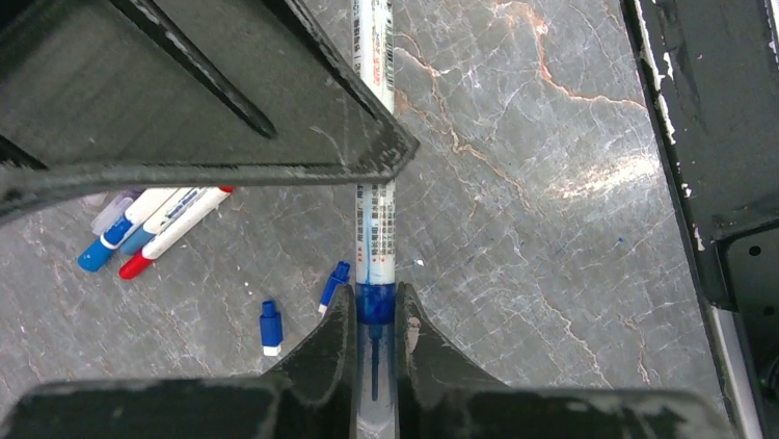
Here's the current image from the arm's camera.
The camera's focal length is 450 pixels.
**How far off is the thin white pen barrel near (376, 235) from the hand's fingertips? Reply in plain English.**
Straight-line range from the fingertips to the thin white pen barrel near (376, 235): 1.3in.

